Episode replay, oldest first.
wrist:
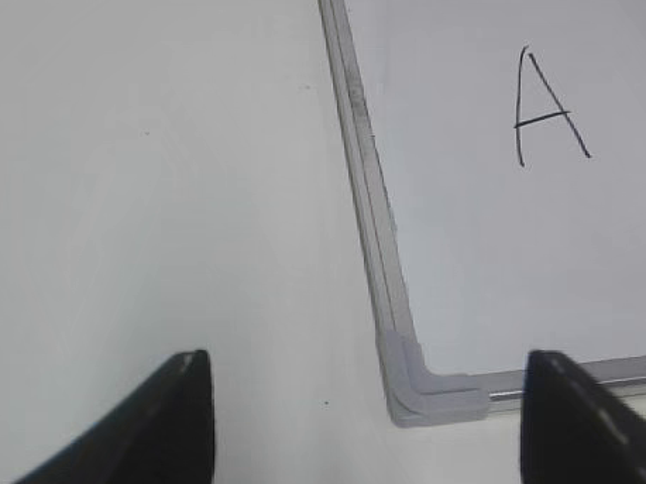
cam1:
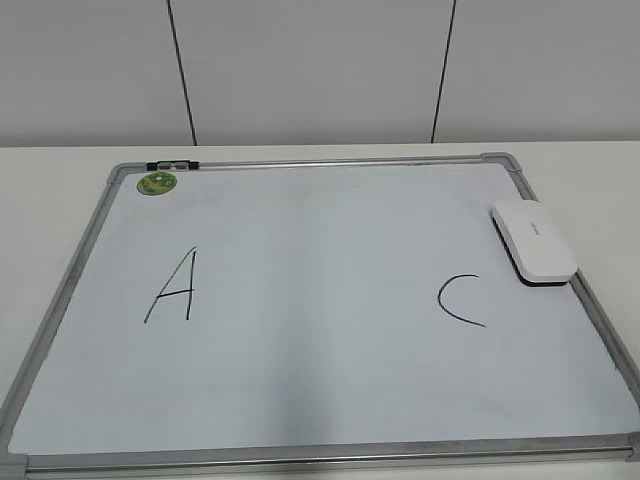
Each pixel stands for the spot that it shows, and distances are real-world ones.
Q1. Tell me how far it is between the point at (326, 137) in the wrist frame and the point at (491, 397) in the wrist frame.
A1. 7.0 inches

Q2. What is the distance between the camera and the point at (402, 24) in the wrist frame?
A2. 18.3 inches

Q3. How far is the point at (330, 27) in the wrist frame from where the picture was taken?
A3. 18.2 inches

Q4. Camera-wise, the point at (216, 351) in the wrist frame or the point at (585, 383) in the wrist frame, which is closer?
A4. the point at (585, 383) in the wrist frame

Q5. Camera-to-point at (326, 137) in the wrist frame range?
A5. 16.1 inches

